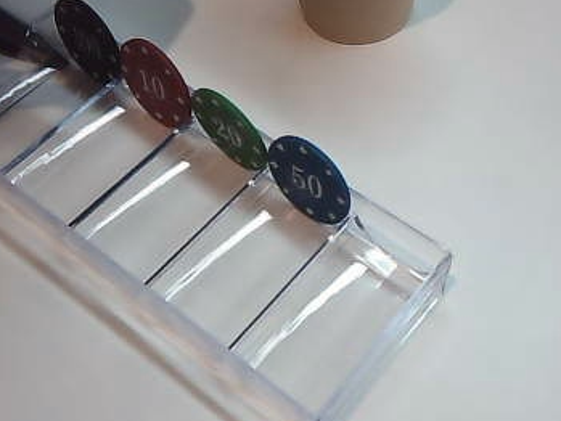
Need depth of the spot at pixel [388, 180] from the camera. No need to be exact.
The camera is 29 cm from the spot at pixel [388, 180].
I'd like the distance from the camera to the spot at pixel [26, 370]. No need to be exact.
Depth: 27 cm.
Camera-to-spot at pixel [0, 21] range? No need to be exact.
The spot at pixel [0, 21] sits about 28 cm away.
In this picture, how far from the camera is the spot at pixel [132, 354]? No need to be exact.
That's 26 cm.
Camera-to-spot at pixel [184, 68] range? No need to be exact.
Maybe 34 cm.
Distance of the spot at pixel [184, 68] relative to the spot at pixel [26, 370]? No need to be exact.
It's about 15 cm.
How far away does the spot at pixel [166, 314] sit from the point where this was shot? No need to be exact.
It's 27 cm away.
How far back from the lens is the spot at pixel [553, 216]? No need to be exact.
27 cm.
